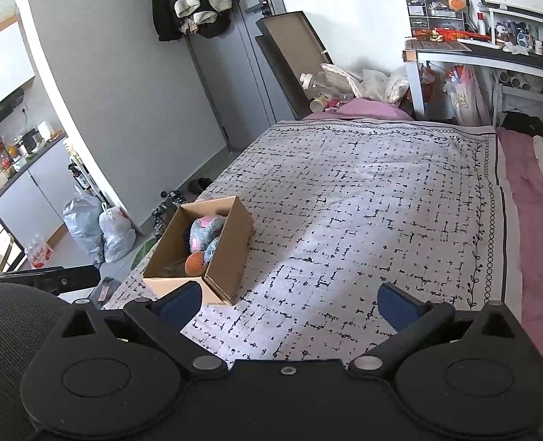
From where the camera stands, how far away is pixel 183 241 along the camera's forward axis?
59.8cm

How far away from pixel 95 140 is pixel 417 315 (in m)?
1.614

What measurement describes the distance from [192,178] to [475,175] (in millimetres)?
1693

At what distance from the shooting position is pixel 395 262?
1.359 ft

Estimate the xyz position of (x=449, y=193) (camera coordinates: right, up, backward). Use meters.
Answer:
(0.363, 0.056, -0.476)

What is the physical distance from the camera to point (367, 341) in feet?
1.106

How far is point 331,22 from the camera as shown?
3.419 feet

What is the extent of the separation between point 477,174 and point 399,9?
0.872m

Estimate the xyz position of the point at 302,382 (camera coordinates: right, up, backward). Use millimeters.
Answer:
(6, -35, -51)

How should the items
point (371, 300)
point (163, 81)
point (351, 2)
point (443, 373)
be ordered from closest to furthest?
point (443, 373), point (371, 300), point (351, 2), point (163, 81)

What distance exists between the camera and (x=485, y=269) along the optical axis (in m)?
0.344

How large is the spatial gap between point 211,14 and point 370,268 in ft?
4.742

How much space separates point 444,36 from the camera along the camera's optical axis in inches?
25.80

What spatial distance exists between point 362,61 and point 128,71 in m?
1.291

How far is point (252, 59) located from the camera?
4.666ft

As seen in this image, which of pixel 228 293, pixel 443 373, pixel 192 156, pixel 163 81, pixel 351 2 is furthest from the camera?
pixel 192 156

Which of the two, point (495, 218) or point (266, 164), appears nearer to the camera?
point (495, 218)

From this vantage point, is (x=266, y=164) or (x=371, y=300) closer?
(x=371, y=300)

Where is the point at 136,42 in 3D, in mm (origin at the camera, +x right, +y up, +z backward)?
(-824, 1048, -1232)

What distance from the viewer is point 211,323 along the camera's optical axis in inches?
18.30

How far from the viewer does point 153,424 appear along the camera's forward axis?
1.44 inches

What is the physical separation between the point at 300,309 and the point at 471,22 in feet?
3.808
